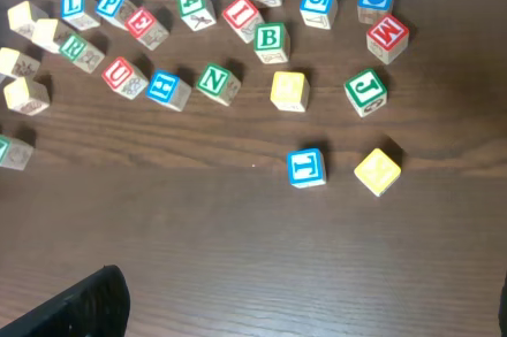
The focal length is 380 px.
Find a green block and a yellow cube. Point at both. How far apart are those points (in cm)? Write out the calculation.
Green block: at (366, 89), depth ≈ 34.6 cm
Yellow cube: at (376, 171), depth ≈ 32.9 cm
Difference across the image ≈ 7.6 cm
Depth difference = 34.6 − 32.9 = 1.7 cm
Total distance = √(difference across the image² + depth difference²) = √(7.6² + 1.7²) = 7.8 cm
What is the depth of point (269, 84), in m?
0.40
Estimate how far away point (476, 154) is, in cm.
34.4
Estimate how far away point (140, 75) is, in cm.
41.7
